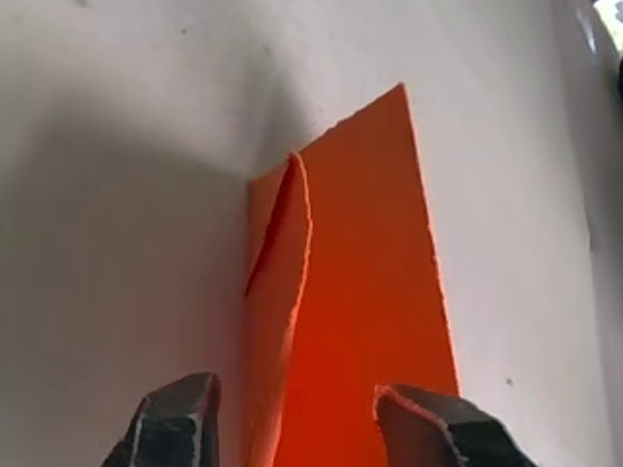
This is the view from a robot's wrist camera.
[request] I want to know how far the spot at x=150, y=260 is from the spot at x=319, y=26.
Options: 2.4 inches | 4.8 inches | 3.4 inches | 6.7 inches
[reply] 4.8 inches
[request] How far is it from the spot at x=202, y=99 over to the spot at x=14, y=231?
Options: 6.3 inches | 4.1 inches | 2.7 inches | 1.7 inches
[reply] 2.7 inches
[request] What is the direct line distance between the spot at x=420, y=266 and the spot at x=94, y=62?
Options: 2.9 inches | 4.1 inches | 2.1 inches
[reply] 2.9 inches
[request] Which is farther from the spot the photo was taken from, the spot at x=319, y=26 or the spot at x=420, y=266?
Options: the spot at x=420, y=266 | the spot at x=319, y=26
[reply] the spot at x=319, y=26
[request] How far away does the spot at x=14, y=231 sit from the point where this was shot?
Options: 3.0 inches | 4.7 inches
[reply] 4.7 inches
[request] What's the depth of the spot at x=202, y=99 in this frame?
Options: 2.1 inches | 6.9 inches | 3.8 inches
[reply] 6.9 inches
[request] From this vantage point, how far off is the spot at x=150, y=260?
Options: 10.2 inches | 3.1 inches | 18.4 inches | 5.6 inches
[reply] 5.6 inches
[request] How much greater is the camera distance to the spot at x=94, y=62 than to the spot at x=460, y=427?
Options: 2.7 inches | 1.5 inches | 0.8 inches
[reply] 2.7 inches
